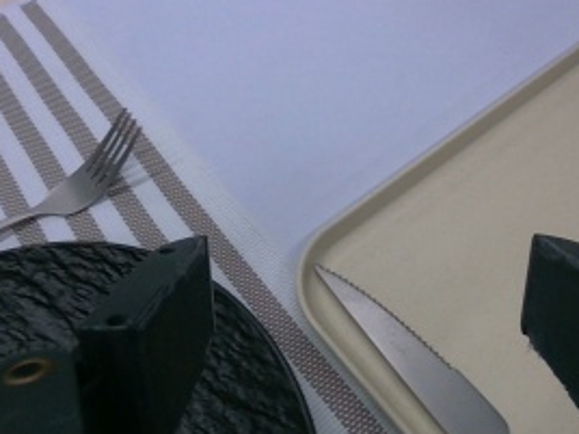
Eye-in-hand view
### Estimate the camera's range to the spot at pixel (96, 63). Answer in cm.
approximately 31.0 cm

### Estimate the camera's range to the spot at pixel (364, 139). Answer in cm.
approximately 25.8 cm

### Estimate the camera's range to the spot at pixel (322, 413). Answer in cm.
approximately 17.9 cm

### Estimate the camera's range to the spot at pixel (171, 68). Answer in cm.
approximately 30.3 cm

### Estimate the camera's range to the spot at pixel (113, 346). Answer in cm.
approximately 6.9 cm

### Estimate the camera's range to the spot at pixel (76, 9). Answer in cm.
approximately 34.6 cm

